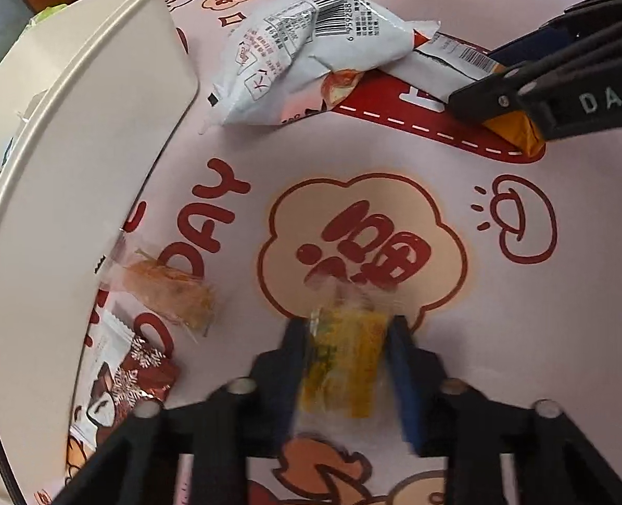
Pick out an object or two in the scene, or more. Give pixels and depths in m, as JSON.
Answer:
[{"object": "yellow candy", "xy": [344, 365], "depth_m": 0.113}, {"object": "cream bin", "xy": [79, 184], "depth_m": 0.119}]

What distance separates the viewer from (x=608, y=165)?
124 millimetres

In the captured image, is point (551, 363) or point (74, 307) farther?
point (74, 307)

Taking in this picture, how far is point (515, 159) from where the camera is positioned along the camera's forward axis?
136mm

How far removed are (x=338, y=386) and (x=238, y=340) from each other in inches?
1.97

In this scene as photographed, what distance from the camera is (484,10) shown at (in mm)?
170

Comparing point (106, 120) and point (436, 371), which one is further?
point (106, 120)

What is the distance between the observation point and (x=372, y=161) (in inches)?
5.83

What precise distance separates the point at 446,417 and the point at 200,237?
0.432 feet

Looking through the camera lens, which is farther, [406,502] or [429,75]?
[429,75]

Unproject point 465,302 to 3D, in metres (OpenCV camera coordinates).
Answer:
(0.065, 0.022, 0.124)

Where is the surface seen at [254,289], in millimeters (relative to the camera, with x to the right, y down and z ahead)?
(-25, 17, 141)

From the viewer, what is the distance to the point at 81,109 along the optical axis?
0.335ft

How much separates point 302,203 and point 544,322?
12.7cm

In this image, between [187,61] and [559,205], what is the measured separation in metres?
0.22

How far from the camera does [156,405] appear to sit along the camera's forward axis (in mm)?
72

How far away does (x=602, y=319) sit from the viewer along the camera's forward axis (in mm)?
107

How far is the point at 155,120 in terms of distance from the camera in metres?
0.15
